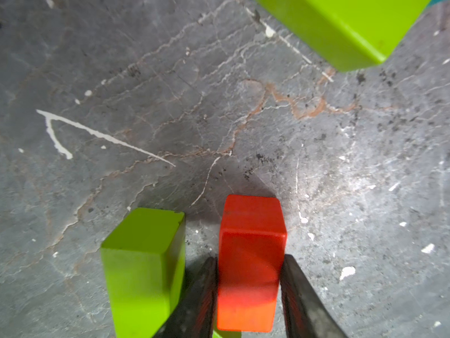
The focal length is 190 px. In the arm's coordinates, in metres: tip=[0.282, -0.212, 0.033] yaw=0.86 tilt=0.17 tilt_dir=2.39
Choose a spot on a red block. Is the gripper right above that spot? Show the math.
Red block: pixel (252, 231)
Going straight down, the gripper lands at: (249, 270)
Error right in the image: about 0.002 m
Error up in the image: about 0.027 m
Image right, in the arm's axes = (cos(yaw), sin(yaw)) = (cos(0.86), sin(0.86)) = (0.652, 0.758)
Image up, in the arm's axes = (-sin(yaw), cos(yaw)) = (-0.758, 0.652)
Move = error right * image right + error up * image up = 0.002 * (0.652, 0.758) + 0.027 * (-0.758, 0.652) = (-0.019, 0.019) m
New position = tip + move = (0.282, -0.212) + (-0.019, 0.019) = (0.263, -0.193) m
Distance to move = sqrt((-0.019)^2 + 0.019^2) = 0.027 m
Lined up (within 0.02 m)? 0.027 >= 0.02, so no
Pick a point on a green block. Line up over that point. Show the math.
Green block: pixel (143, 249)
Going straight down, the gripper lands at: (249, 270)
Error right in the image: about -0.046 m
Error up in the image: about 0.018 m
Image right, in the arm's axes = (cos(yaw), sin(yaw)) = (cos(0.86), sin(0.86)) = (0.652, 0.758)
Image up, in the arm's axes = (-sin(yaw), cos(yaw)) = (-0.758, 0.652)
Move = error right * image right + error up * image up = -0.046 * (0.652, 0.758) + 0.018 * (-0.758, 0.652) = (-0.044, -0.023) m
New position = tip + move = (0.282, -0.212) + (-0.044, -0.023) = (0.238, -0.235) m
Distance to move = sqrt((-0.044)^2 + (-0.023)^2) = 0.050 m
Lined up to begin with (within 0.02 m)? 0.050 >= 0.02, so no
